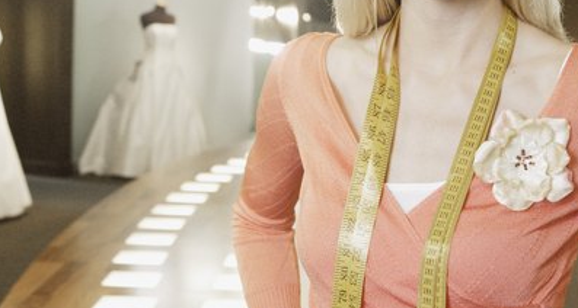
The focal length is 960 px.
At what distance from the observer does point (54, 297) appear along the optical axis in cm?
413

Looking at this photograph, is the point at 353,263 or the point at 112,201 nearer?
the point at 353,263

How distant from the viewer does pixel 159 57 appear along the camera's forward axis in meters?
4.27

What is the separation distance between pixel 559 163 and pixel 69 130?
325 centimetres

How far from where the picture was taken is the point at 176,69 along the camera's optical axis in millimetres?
4308

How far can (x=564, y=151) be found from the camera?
1.22 metres

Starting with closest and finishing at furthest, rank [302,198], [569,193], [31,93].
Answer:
[569,193]
[302,198]
[31,93]

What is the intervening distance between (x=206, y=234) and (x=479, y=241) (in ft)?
11.1

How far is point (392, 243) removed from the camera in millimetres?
1316

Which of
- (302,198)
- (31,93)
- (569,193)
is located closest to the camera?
(569,193)

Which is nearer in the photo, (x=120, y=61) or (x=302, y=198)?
(x=302, y=198)

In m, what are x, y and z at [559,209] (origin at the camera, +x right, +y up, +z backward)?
(0.35, -0.07, -1.27)

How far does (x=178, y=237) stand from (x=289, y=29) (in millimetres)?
1232

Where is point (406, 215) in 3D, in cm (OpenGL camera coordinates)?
(16, -8, -132)

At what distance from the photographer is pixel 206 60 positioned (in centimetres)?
429

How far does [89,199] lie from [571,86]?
3.40 meters

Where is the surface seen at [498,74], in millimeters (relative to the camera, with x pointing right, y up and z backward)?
(284, 108, -1326)

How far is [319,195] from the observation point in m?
1.40

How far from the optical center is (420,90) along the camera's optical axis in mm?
1399

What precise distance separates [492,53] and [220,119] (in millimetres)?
3076

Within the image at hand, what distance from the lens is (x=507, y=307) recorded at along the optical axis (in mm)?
1315

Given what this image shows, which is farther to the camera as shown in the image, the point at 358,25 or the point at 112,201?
the point at 112,201

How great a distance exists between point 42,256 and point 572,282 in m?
2.27
